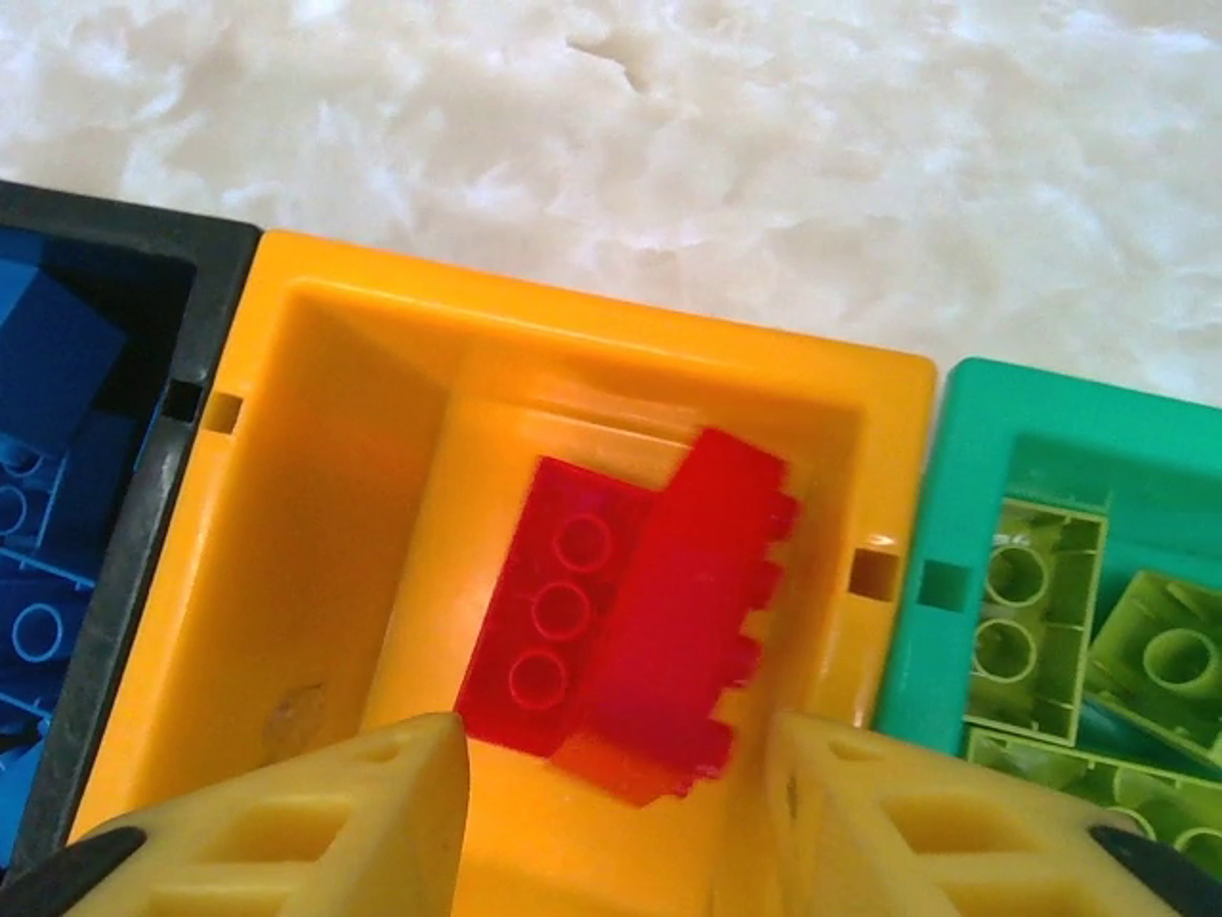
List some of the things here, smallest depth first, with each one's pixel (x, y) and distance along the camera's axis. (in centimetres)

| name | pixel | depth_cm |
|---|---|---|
| blue toy brick | [1148, 465] | 10.8 |
| red toy brick | [642, 728] | 12.8 |
| red toy brick | [573, 539] | 14.3 |
| lime green toy brick | [1182, 812] | 14.8 |
| black plastic bin | [174, 281] | 15.2 |
| lime green toy brick | [1156, 661] | 15.6 |
| lime green toy brick | [1041, 572] | 15.7 |
| blue toy brick | [16, 245] | 15.8 |
| blue toy brick | [1100, 730] | 16.0 |
| orange plastic bin | [377, 426] | 17.1 |
| blue toy brick | [41, 616] | 17.6 |
| blue toy brick | [56, 352] | 18.1 |
| blue toy brick | [73, 539] | 19.5 |
| blue toy brick | [23, 512] | 19.5 |

